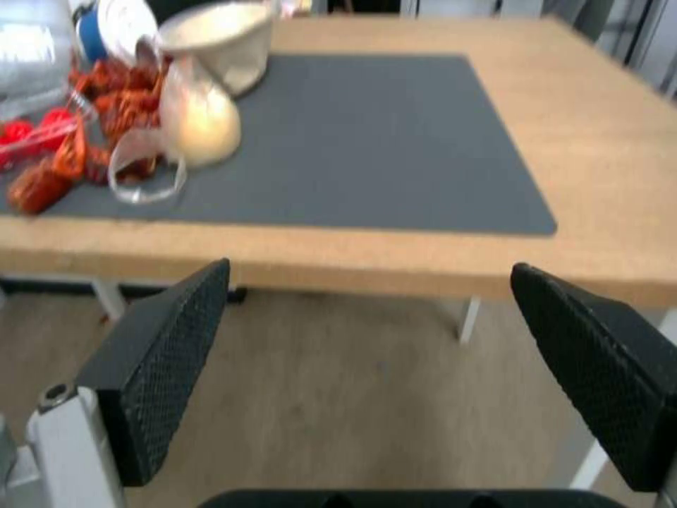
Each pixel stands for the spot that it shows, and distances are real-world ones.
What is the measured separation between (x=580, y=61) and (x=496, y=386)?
738mm

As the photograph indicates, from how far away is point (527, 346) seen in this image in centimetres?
113.4

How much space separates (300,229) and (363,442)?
2.535ft

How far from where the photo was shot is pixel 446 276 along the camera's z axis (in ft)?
0.82

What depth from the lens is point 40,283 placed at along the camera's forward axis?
1260mm

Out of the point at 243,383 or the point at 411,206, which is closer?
the point at 411,206

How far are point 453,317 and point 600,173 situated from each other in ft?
3.04

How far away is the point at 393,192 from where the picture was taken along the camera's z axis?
0.32m

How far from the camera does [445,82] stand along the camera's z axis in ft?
1.63

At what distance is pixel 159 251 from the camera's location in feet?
0.92

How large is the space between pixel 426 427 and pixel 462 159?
76.2cm

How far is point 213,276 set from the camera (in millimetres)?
104

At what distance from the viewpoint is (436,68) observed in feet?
1.78

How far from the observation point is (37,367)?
3.574ft

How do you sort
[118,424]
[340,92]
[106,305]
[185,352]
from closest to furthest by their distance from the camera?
[118,424]
[185,352]
[340,92]
[106,305]

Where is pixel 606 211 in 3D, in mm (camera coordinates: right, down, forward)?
(225, -28, 288)

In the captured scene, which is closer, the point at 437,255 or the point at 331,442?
the point at 437,255

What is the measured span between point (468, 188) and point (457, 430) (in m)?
0.79

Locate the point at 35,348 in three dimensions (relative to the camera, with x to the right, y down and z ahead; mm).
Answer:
(-1024, 234, 1134)

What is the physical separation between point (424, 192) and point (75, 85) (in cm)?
48.0

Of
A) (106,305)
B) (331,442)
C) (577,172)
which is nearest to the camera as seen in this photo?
(577,172)

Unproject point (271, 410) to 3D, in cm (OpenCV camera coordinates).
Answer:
(-20.3, 34.0, 100.0)

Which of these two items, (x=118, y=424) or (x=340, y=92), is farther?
(x=340, y=92)
